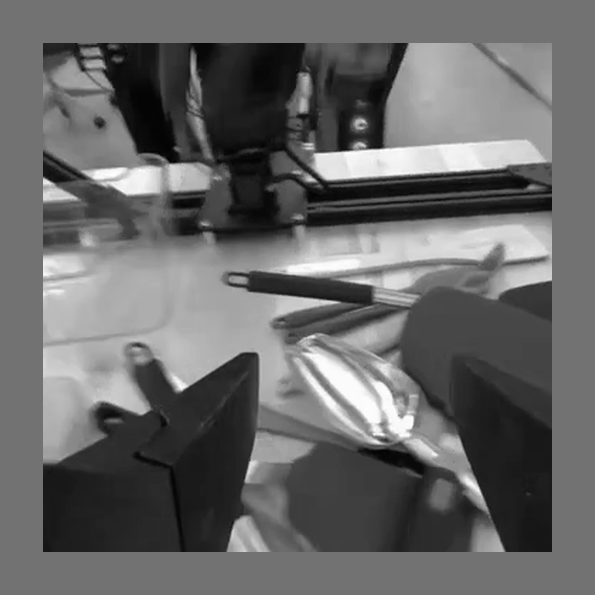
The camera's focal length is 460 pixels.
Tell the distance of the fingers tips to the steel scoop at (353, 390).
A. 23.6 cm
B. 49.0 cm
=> A
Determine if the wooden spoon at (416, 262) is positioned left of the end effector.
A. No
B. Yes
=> A
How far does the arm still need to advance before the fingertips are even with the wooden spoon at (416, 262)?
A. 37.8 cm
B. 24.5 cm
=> A
